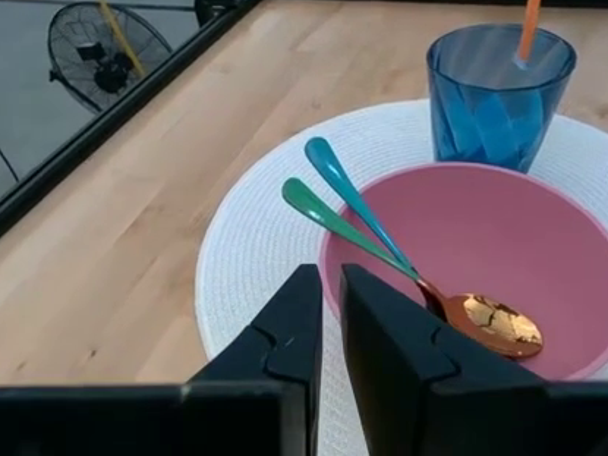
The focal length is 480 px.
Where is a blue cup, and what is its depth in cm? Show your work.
Location: (492, 96)
Endpoints: (430, 86), (557, 102)
Apparent size = √((557 − 430)² + (102 − 86)²) = 128 px
True size ≈ 7.6 cm
Depth = focal length × true size ÷ apparent size = 480 × 7.6 ÷ 128 = 28.5 cm
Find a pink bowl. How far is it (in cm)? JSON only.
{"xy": [492, 235], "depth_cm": 29.1}
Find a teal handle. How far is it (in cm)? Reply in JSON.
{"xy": [301, 198], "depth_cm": 26.6}
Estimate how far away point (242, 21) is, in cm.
68.8
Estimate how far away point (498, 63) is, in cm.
33.3
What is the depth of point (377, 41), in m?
0.580
